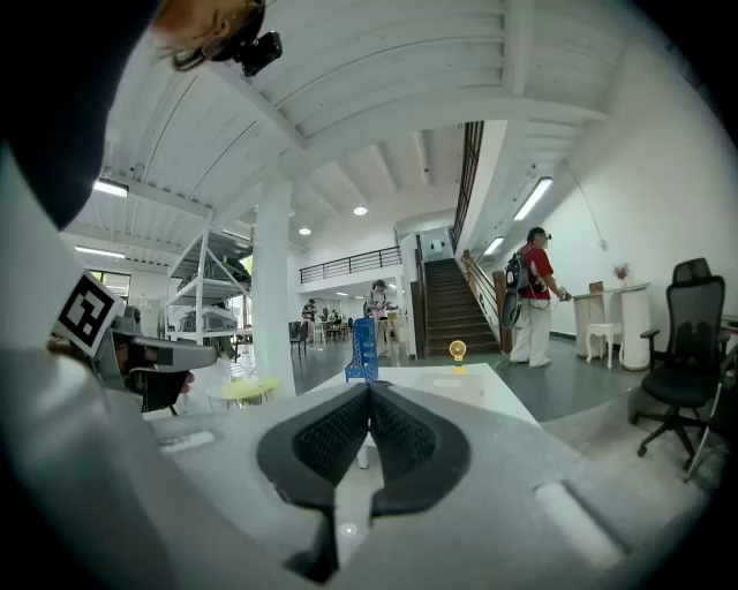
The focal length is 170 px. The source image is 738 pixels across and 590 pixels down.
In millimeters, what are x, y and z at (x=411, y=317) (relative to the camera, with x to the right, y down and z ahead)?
(655, 341, 2865)

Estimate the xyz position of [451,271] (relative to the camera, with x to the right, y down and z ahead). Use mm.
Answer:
(2623, -853, 5431)

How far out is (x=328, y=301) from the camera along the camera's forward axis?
349.70 inches

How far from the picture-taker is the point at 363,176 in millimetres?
6266

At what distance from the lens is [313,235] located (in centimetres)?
909.6

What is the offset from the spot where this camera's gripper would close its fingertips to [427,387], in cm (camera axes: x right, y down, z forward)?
(19.0, 24.7, 41.9)

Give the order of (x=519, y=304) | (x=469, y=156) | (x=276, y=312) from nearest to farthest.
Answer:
(x=276, y=312) < (x=519, y=304) < (x=469, y=156)

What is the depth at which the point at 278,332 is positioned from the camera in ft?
4.595

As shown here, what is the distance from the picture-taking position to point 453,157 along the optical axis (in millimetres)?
5157

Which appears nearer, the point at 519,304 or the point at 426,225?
the point at 519,304

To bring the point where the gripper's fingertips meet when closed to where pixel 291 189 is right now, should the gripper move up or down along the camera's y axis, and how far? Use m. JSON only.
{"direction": "up", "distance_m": 1.269}

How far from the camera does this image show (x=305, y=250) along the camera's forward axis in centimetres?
923.5

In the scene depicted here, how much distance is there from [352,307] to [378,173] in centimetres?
643.9

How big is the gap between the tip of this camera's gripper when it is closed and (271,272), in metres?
1.606

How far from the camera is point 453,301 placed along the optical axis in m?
3.997

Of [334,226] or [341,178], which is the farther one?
[334,226]

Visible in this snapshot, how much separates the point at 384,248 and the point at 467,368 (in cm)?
740.1

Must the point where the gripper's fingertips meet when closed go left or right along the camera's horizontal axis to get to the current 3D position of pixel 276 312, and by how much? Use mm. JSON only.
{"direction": "left", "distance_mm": 834}

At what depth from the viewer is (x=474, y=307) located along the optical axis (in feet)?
11.643

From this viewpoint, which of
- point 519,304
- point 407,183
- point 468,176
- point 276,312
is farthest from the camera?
point 407,183

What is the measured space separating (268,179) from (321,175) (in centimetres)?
546.2

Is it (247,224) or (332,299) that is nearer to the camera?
(247,224)

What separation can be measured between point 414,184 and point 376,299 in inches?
261.79

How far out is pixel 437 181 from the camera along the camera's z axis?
6.578 metres

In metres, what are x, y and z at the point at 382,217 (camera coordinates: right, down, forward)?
(0.482, -3.769, 7.760)

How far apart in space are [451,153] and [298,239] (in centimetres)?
815.0

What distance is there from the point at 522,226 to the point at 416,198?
5215 millimetres
